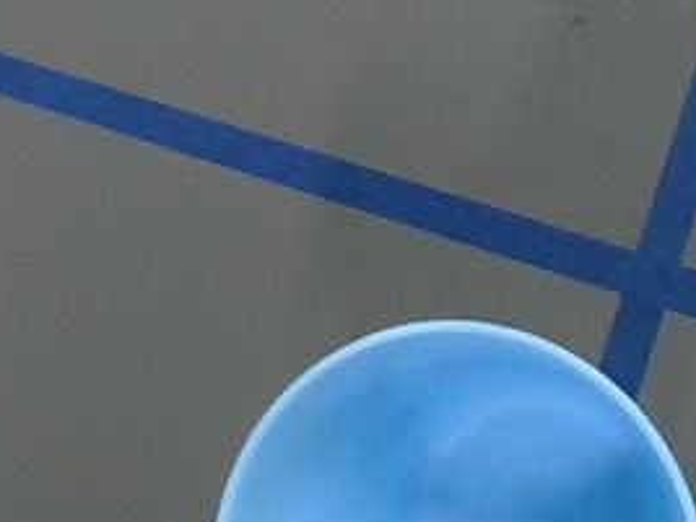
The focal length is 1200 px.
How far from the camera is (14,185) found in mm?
305

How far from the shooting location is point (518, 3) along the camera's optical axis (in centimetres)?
27.0

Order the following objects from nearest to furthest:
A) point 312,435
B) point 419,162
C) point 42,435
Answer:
point 312,435 → point 419,162 → point 42,435

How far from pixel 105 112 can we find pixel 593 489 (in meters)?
0.147

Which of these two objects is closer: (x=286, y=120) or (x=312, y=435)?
(x=312, y=435)

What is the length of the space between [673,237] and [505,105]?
0.049 meters

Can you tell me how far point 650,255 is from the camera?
0.257 meters

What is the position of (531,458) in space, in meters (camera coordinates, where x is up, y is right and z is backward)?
(-0.043, 0.040, -0.259)

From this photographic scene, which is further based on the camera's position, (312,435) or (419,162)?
(419,162)

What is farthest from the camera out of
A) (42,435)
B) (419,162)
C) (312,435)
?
(42,435)

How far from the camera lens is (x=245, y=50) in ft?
0.949

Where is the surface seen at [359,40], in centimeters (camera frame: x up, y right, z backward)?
(5.2, 0.3, -28.1)

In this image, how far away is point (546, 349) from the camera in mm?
179

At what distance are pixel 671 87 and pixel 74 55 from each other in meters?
0.146

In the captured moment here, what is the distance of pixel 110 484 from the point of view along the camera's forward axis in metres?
0.292

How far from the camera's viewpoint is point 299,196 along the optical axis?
0.283m

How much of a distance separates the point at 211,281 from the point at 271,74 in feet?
0.168

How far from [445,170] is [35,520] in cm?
12.9

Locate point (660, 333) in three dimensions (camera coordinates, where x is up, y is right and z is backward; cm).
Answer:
(-1.6, 6.8, -25.6)

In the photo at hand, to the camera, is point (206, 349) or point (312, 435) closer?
point (312, 435)

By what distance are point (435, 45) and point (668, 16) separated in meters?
0.054

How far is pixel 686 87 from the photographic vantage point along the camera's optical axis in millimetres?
257

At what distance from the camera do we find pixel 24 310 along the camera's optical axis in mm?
302
